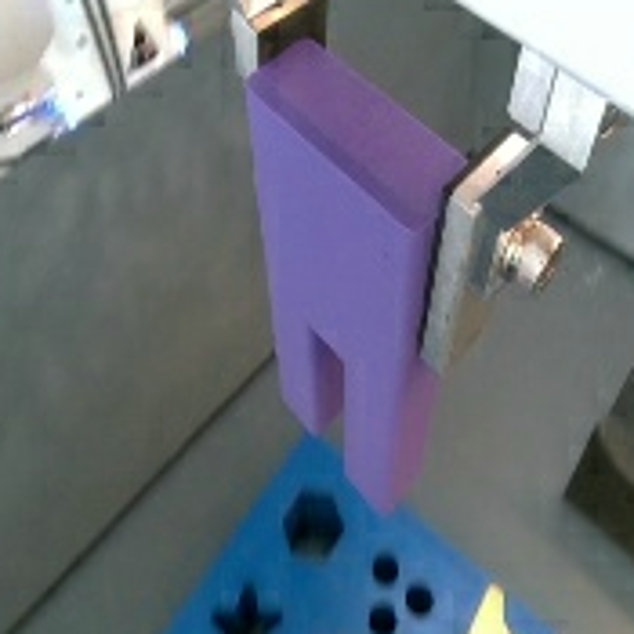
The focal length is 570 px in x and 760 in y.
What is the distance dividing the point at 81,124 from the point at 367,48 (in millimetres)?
291

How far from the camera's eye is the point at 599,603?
1.320ft

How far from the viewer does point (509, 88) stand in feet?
2.115

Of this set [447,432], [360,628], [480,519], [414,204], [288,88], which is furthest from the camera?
[447,432]

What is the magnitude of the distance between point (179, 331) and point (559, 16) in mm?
435

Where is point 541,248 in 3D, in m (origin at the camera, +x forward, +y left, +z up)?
(0.108, -0.043, 0.010)

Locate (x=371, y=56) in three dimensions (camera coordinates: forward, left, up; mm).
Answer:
(591, -56, 200)

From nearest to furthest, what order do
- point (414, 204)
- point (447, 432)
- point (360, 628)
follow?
point (414, 204)
point (360, 628)
point (447, 432)

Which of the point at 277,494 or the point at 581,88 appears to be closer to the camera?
the point at 581,88

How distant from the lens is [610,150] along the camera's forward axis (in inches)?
23.08

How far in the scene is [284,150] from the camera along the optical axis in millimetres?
139

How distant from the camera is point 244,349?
512mm

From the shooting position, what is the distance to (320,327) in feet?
0.540

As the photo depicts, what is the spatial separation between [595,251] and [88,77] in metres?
0.538

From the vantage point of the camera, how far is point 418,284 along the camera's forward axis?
12.5 cm

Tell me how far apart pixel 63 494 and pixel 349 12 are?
42.6cm

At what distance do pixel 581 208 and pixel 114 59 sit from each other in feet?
1.609

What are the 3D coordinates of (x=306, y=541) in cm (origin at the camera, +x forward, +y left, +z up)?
(43.1, 0.8, -13.0)

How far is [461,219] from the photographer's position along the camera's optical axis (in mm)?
110

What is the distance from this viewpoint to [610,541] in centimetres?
42.6

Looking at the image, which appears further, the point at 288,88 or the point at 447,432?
the point at 447,432

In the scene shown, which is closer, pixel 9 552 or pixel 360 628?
pixel 360 628

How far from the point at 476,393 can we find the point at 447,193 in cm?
41.1
